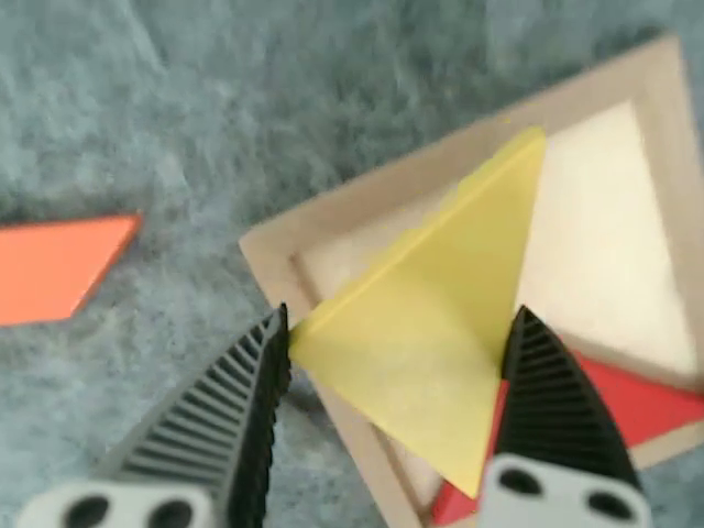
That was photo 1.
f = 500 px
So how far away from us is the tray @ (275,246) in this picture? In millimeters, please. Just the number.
130
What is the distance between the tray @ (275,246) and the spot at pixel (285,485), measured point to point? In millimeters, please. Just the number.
77
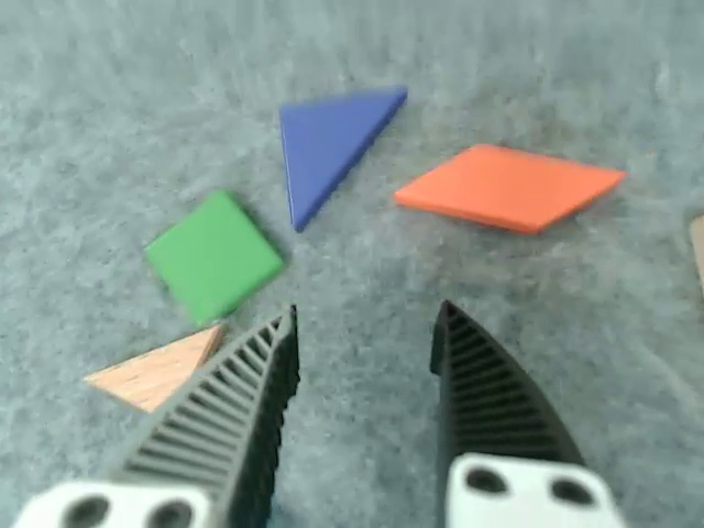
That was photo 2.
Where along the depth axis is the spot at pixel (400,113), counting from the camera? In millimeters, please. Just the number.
171
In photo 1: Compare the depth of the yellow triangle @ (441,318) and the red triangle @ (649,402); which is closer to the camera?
yellow triangle
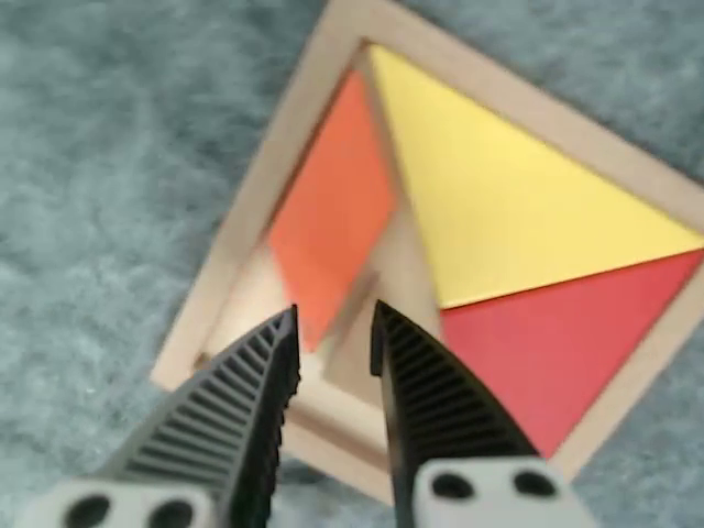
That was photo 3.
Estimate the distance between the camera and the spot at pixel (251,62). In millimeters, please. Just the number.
122
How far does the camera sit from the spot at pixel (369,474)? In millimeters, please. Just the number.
143
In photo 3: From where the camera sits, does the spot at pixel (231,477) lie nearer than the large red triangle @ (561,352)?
yep
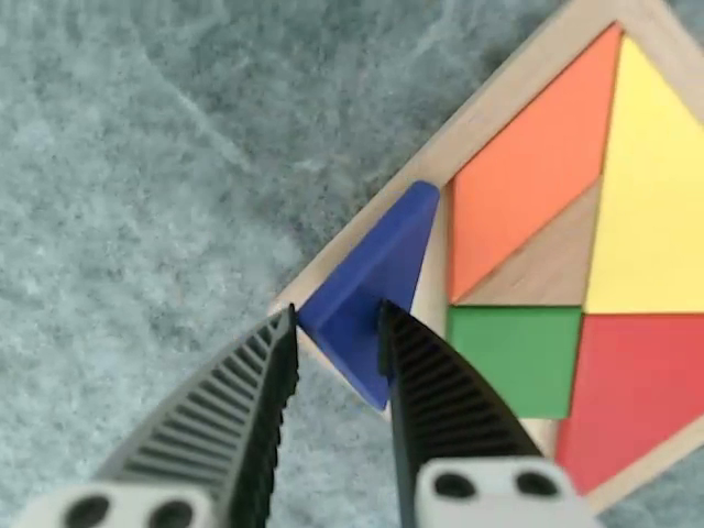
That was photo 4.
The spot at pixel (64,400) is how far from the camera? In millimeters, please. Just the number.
155
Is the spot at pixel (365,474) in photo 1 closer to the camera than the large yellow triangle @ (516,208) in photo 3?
nope
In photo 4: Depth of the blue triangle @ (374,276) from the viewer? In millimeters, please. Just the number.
119
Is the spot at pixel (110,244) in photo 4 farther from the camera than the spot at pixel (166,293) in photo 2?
nope
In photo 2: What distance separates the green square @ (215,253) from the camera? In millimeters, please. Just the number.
156
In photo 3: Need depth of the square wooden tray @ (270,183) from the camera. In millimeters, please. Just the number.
128
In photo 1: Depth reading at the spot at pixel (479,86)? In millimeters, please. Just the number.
126
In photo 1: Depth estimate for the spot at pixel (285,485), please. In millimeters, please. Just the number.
155
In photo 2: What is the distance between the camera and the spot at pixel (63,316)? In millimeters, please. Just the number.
166
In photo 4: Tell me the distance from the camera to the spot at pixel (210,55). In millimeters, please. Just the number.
118
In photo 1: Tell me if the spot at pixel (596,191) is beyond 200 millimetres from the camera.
nope
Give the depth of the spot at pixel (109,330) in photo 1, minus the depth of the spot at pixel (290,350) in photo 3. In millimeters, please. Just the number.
26
